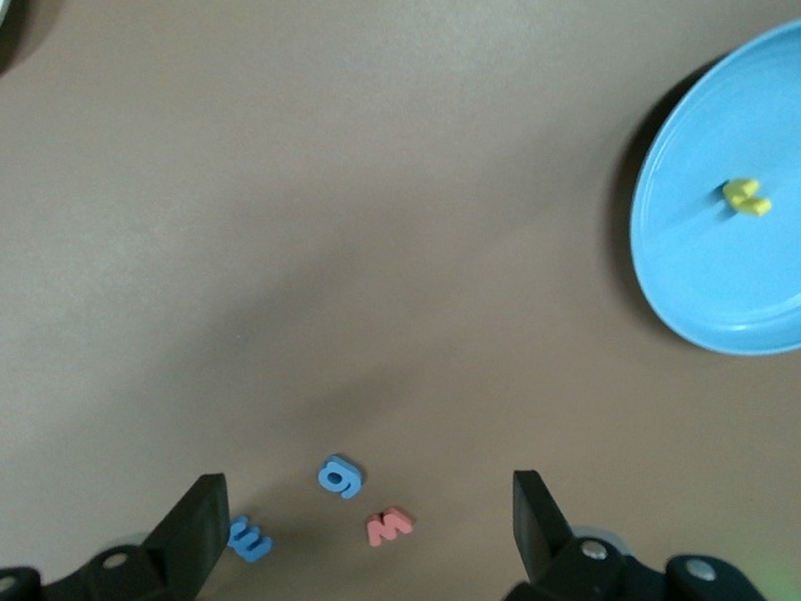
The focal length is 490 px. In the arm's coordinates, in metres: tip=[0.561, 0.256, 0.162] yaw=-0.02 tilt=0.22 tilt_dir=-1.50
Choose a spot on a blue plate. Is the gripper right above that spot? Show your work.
Blue plate: pixel (712, 277)
Where the gripper would land: (378, 310)
Error right in the image: about 0.222 m
Error up in the image: about 0.018 m
Image right, in the arm's axes = (cos(yaw), sin(yaw)) = (cos(-0.02), sin(-0.02)) = (1.000, -0.020)
Image up, in the arm's axes = (-sin(yaw), cos(yaw)) = (0.020, 1.000)
Move = error right * image right + error up * image up = 0.222 * (1.000, -0.020) + 0.018 * (0.020, 1.000) = (0.222, 0.014) m
New position = tip + move = (0.561, 0.256) + (0.222, 0.014) = (0.783, 0.270) m
Distance to move = sqrt(0.222^2 + 0.014^2) = 0.222 m
Lined up (within 0.02 m)? 0.222 >= 0.02, so no
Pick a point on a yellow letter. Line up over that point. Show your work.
Yellow letter: pixel (747, 197)
Where the gripper would land: (378, 310)
Error right in the image: about 0.221 m
Error up in the image: about 0.072 m
Image right, in the arm's axes = (cos(yaw), sin(yaw)) = (cos(-0.02), sin(-0.02)) = (1.000, -0.020)
Image up, in the arm's axes = (-sin(yaw), cos(yaw)) = (0.020, 1.000)
Move = error right * image right + error up * image up = 0.221 * (1.000, -0.020) + 0.072 * (0.020, 1.000) = (0.222, 0.068) m
New position = tip + move = (0.561, 0.256) + (0.222, 0.068) = (0.783, 0.324) m
Distance to move = sqrt(0.222^2 + 0.068^2) = 0.232 m
Lined up already (within 0.02 m)? 0.232 >= 0.02, so no
